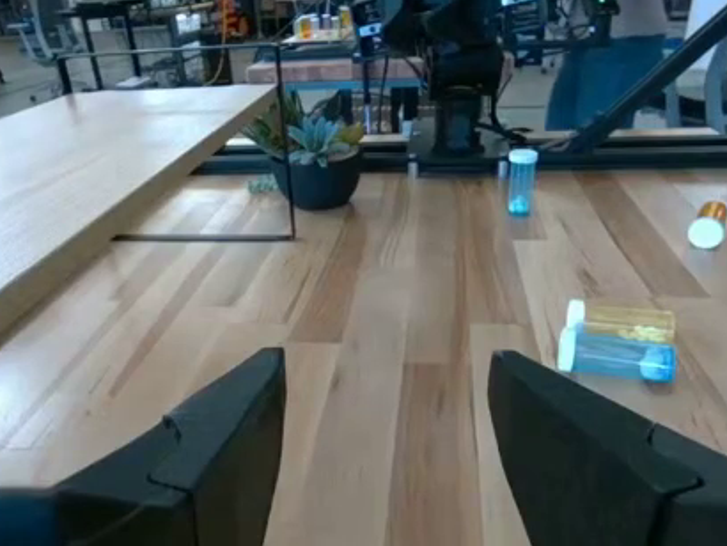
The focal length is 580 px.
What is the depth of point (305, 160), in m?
0.563
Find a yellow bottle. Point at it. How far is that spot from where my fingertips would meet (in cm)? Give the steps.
Where the fingertips would meet: at (399, 378), depth ≈ 11.0 cm
Yellow bottle: at (648, 325), depth ≈ 37.2 cm
Ahead = object depth - fingertip depth = 37.2 - 11.0 = 26.2 cm
Right of the fingertips ≈ 18.6 cm
Down from the fingertips ≈ 1.2 cm
Total distance = √(ahead² + right² + down²) = √(26.2² + 18.6² + 1.2²) = 32.2 cm
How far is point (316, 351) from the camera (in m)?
0.390
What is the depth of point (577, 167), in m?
0.695
